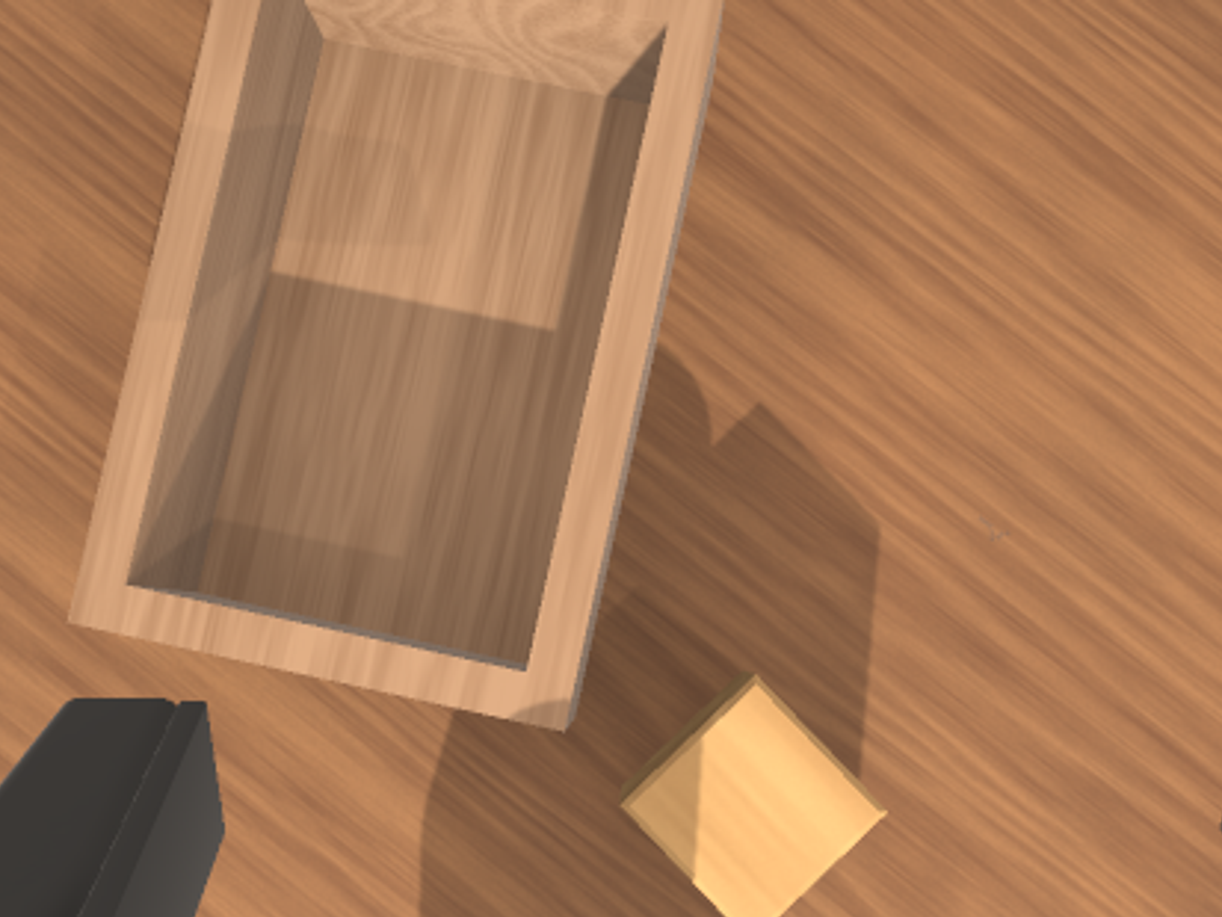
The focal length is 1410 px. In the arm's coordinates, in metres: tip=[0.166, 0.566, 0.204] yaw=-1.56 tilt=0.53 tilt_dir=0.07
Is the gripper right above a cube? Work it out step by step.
Cube: pixel (750, 803)
Where the gripper would land: (674, 693)
Offset right in the image ≈ 0.009 m
Offset up in the image ≈ -0.014 m
Image right, in the arm's axes = (cos(yaw), sin(yaw)) = (cos(-1.56), sin(-1.56)) = (0.011, -1.000)
Image up, in the arm's axes = (-sin(yaw), cos(yaw)) = (1.000, 0.011)
Move = offset right × image right + offset up × image up = 0.009 × (0.011, -1.000) + (-0.014) × (1.000, 0.011) = (-0.014, -0.009) m
New position = tip + move = (0.166, 0.566) + (-0.014, -0.009) = (0.152, 0.557) m
Length of the move = √((-0.014)² + (-0.009)²) = 0.017 m
Lined up (within 0.02 m)? 0.017 < 0.02, so yes
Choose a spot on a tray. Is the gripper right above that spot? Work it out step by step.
Tray: pixel (400, 341)
Where the gripper would land: (674, 693)
Offset right in the image ≈ -0.044 m
Offset up in the image ≈ 0.057 m
Image right, in the arm's axes = (cos(yaw), sin(yaw)) = (cos(-1.56), sin(-1.56)) = (0.011, -1.000)
Image up, in the arm's axes = (-sin(yaw), cos(yaw)) = (1.000, 0.011)
Move = offset right × image right + offset up × image up = -0.044 × (0.011, -1.000) + 0.057 × (1.000, 0.011) = (0.057, 0.045) m
New position = tip + move = (0.166, 0.566) + (0.057, 0.045) = (0.223, 0.611) m
Length of the move = √(0.057² + 0.045²) = 0.073 m
Lined up (within 0.02 m)? 0.073 ≥ 0.02, so no
